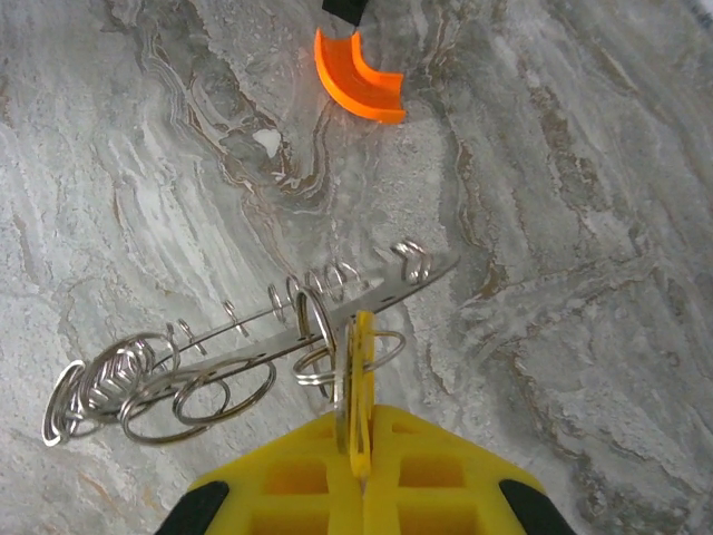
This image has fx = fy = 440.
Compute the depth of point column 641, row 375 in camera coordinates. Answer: approx. 35.4 cm
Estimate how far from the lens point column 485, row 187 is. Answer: approx. 34.6 cm
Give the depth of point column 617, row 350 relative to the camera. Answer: approx. 35.2 cm
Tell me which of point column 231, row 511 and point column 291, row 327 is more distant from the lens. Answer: point column 291, row 327
